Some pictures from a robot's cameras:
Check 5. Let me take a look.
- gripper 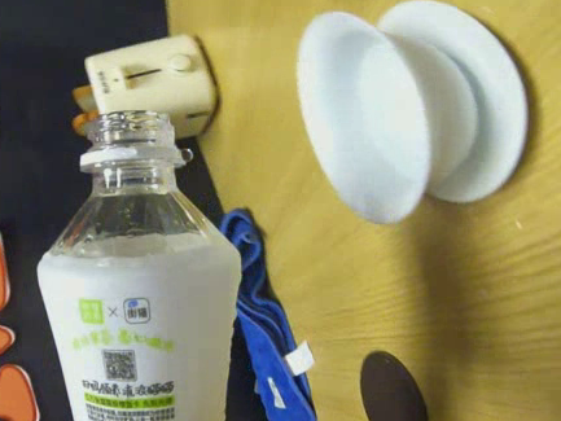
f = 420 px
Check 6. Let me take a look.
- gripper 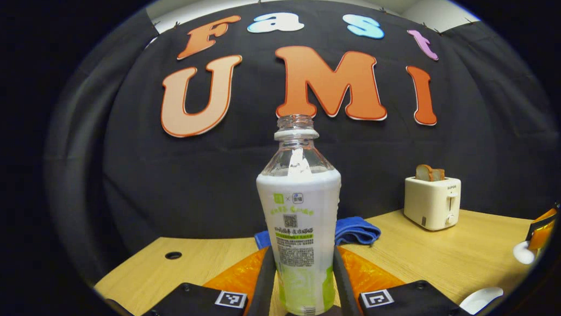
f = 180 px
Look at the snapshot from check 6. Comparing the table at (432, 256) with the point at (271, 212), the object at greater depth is the table at (432, 256).
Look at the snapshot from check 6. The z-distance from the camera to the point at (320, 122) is 458 mm.
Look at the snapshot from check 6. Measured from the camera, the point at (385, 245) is 305 mm away.
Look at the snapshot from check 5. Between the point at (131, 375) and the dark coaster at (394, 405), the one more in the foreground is the point at (131, 375).
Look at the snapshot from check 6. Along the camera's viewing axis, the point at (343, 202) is 466 mm out.
